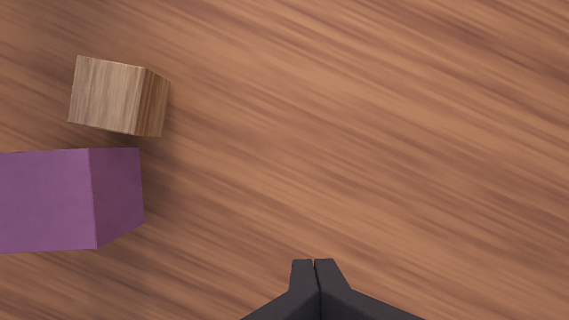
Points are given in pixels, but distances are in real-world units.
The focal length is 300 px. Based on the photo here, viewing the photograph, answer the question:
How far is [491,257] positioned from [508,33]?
12.1 cm

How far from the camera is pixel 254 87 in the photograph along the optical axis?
159mm

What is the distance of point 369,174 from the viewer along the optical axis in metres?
0.161

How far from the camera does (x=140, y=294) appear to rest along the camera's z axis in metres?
0.165

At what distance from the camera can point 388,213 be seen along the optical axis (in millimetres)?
162

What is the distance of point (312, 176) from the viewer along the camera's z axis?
0.161 m

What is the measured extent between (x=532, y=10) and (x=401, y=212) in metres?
0.127

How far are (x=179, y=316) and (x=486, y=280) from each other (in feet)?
0.565

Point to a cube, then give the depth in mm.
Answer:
(118,98), 129 mm

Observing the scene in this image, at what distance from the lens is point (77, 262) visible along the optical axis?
0.164 m

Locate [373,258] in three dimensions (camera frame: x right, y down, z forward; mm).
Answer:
(49, 54, 163)

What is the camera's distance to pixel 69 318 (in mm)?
166

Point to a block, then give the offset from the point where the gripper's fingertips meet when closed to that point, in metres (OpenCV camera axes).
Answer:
(68,198), offset (-0.100, -0.035, -0.001)

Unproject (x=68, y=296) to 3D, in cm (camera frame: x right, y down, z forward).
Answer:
(-12.1, 7.6, 16.5)

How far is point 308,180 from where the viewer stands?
16.1 centimetres

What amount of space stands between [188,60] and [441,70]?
0.135 meters
